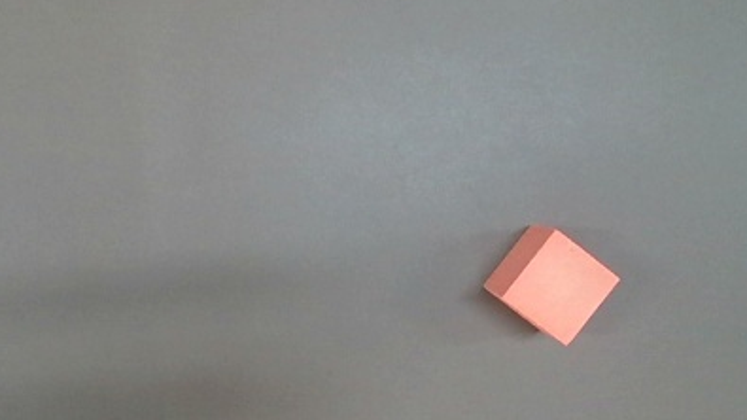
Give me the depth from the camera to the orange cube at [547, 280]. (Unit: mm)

521 mm

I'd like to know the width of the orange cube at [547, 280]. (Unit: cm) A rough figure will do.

7 cm

